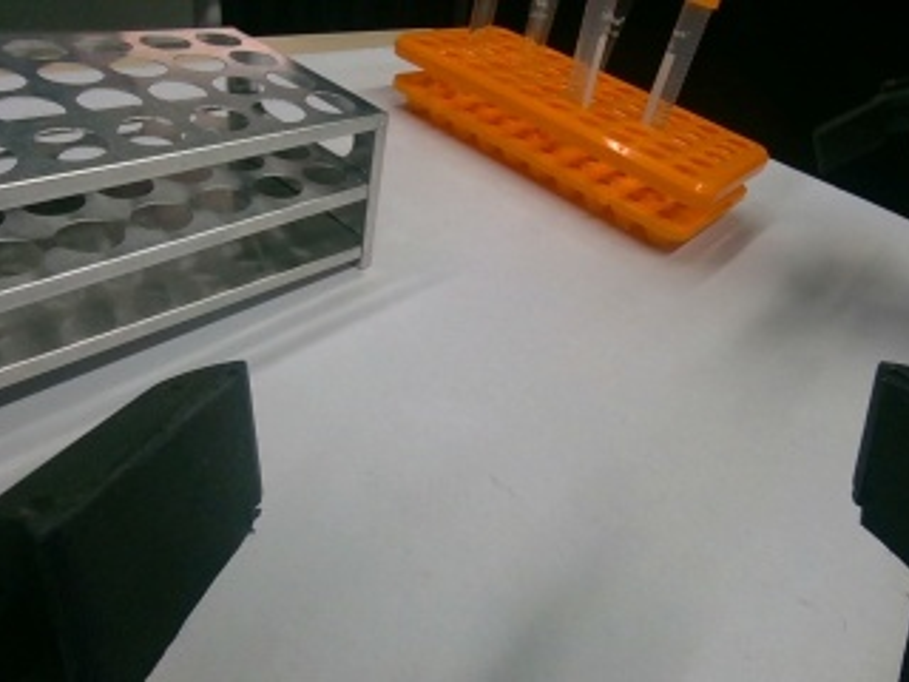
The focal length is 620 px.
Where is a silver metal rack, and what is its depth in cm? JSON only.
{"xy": [143, 166], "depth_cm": 17.7}
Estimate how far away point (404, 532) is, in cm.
18.8
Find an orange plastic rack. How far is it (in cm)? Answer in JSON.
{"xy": [657, 177], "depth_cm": 34.3}
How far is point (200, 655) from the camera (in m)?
0.15
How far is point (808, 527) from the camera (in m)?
0.23
